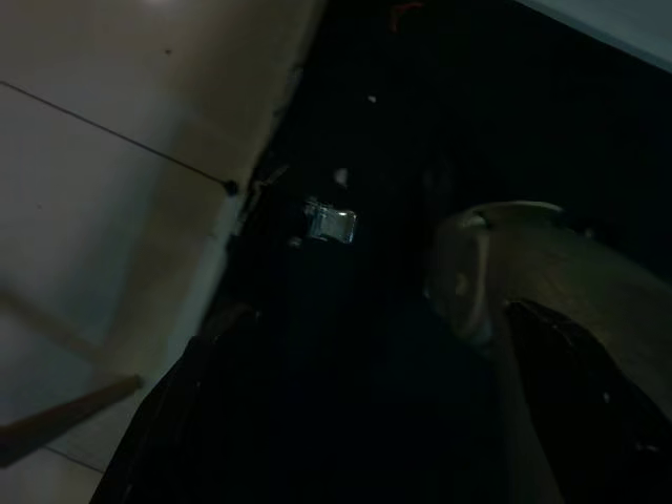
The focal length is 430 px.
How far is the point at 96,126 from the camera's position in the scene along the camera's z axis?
655 millimetres

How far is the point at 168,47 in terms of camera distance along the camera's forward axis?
624 mm

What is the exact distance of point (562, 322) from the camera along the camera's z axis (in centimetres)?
9.3

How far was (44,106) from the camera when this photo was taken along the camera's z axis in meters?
0.649

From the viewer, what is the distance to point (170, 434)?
0.069 m

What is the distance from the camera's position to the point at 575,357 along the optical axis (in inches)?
3.26
